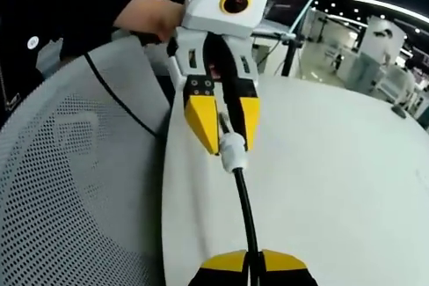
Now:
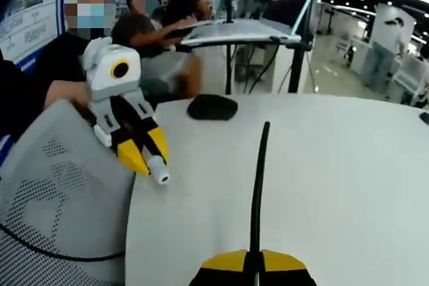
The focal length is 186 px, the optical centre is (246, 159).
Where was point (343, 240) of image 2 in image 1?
[324, 153]
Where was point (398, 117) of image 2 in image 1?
[370, 104]
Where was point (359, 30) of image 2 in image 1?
[349, 40]
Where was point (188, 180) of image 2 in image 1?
hidden
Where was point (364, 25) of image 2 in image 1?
[355, 35]
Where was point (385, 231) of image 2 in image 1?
[355, 157]
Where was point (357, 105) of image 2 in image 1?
[334, 91]
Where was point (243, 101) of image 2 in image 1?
hidden
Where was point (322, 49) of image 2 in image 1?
[310, 55]
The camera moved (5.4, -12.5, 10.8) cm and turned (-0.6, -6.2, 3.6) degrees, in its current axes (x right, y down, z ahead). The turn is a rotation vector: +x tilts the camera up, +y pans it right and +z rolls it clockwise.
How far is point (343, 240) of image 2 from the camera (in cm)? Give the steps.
In image 1: (324, 153)
Lens distortion: too large to triangulate
Estimated depth ≈ 19.2 cm
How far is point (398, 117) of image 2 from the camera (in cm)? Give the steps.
In image 1: (370, 104)
Lens distortion: too large to triangulate
Estimated depth ≈ 44.8 cm
